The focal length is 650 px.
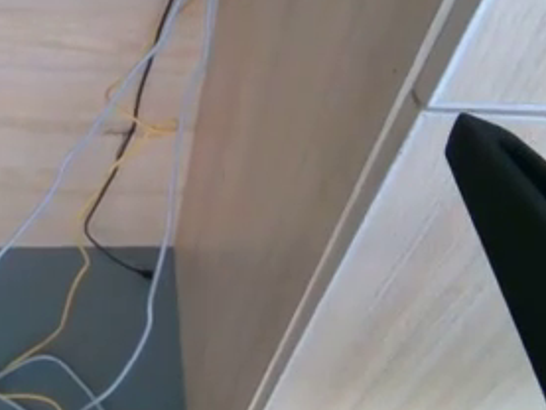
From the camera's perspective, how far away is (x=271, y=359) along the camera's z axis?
60.1 centimetres

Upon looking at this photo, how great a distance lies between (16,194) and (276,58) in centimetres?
62.2

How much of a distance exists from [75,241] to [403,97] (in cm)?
87.8

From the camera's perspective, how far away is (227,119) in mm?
764

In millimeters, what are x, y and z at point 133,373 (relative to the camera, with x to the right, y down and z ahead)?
(-229, 275, 1050)

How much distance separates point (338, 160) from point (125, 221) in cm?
73.9

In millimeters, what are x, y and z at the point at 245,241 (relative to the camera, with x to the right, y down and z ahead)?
(-31, 38, 685)

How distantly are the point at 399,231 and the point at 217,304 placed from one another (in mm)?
416

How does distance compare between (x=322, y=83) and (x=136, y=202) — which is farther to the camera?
(x=136, y=202)

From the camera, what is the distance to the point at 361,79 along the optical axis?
1.369 ft

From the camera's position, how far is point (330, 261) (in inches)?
18.57

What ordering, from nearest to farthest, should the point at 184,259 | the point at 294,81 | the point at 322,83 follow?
1. the point at 322,83
2. the point at 294,81
3. the point at 184,259

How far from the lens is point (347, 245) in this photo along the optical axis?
0.447m

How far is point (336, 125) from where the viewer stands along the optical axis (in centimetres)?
45.9

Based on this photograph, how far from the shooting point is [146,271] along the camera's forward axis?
1139mm

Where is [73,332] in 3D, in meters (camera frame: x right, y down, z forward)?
(-0.332, 0.214, 1.057)

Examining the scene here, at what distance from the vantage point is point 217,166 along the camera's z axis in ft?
2.660

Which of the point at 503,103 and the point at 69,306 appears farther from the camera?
the point at 69,306

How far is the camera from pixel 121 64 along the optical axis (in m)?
0.871

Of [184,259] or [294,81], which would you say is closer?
[294,81]

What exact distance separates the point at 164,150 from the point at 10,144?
24.0 cm

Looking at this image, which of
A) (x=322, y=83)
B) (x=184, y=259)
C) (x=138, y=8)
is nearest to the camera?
(x=322, y=83)

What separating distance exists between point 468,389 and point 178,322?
1.868 feet
